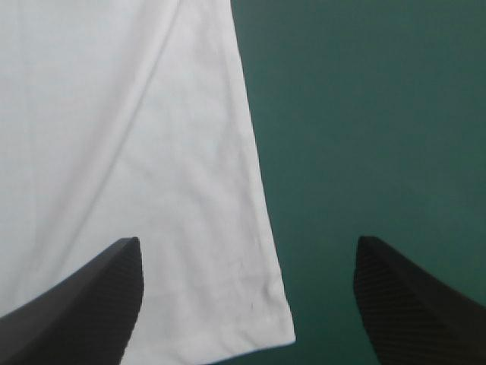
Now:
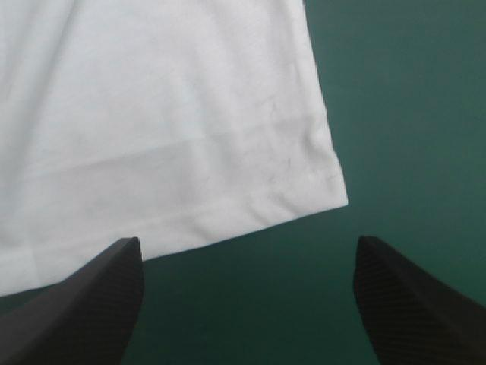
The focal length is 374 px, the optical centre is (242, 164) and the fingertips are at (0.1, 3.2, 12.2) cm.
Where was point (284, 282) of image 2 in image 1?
out of view
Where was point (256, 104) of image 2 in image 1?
[227, 264]
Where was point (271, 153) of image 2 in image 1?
[238, 300]
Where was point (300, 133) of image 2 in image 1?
[260, 286]
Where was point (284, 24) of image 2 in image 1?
[250, 210]
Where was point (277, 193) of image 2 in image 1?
[242, 330]
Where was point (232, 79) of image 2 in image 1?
[210, 247]
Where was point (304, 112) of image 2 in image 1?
[263, 271]
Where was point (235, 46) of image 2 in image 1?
[213, 224]
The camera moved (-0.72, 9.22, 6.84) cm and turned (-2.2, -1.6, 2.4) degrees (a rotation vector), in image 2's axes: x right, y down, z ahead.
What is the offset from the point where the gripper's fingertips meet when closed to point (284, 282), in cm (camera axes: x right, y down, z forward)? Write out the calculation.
Same point in image 1: out of view, so can't triangulate
Depth by eye ≈ 21.3 cm
Right of the camera = (x − centre x) × depth ÷ focal length = (284 − 242) × 21.3 ÷ 374 = 2.4 cm
Down from the camera = (y − centre y) × depth ÷ focal length = (282 − 164) × 21.3 ÷ 374 = 6.7 cm
Offset = (right, down, depth) − fingertips = (2.4, 6.7, 21.3) − (0.1, 3.2, 12.2) = (2.3, 3.5, 9.1) cm
Between the fingers? no
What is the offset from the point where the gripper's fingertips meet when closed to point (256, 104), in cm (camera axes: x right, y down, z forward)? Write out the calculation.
Same point in image 1: (227, 264)
Lens distortion: small
With the camera's turn undone = (227, 264) rotated by (2.2, 1.6, -2.4) degrees = (241, 249)
Parallax in y = 249 − 104 = 145 px
Pixels from centre = 249 − 164 = 85 px
Depth = (focal length × move down − pixels from centre × move ahead) ÷ parallax = (374 × 9.22 − 85 × 6.84) ÷ 145 = (3448.28 − 581.4) ÷ 145 = 2866.88 ÷ 145 = 19.8 cm
Right of the camera = (x − centre x) × depth ÷ focal length = (256 − 242) × 19.8 ÷ 374 = 0.7 cm
Down from the camera = (y − centre y) × depth ÷ focal length = (104 − 164) × 19.8 ÷ 374 = -3.2 cm
Offset = (right, down, depth) − fingertips = (0.7, -3.2, 19.8) − (0.1, 3.2, 12.2) = (0.6, -6.4, 7.6) cm
Between the fingers? no
